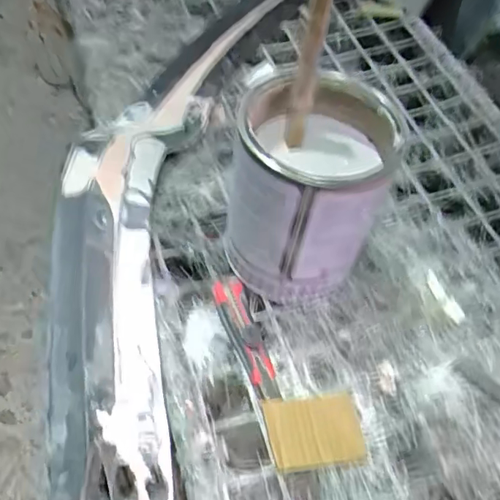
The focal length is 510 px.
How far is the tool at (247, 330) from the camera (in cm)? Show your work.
Edge pixels: (219, 280), (260, 384)
Physical span across the line of sight ≈ 12.5 cm
Span in the image = √((260 - 219)² + (384 - 280)²) = 112 px
Distance = focal length · physical span / span in the image = 510 · 12.5 / 112 = 56.9 cm
